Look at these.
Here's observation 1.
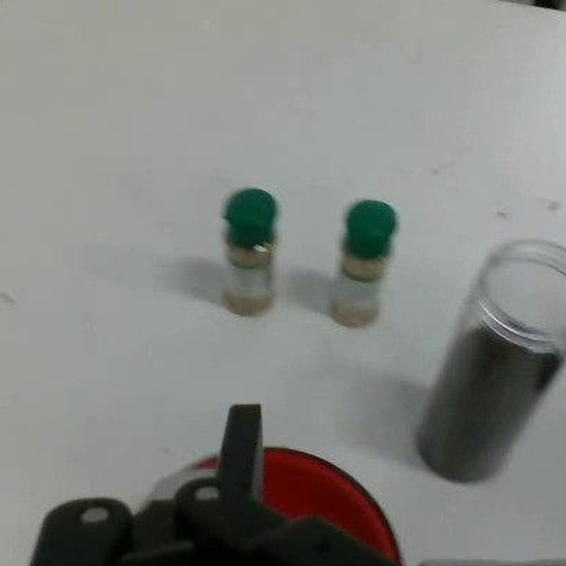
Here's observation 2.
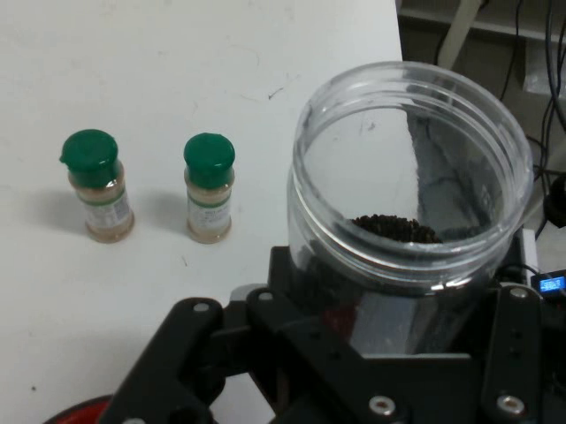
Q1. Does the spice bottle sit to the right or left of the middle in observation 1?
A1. right

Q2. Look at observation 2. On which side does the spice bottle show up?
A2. left

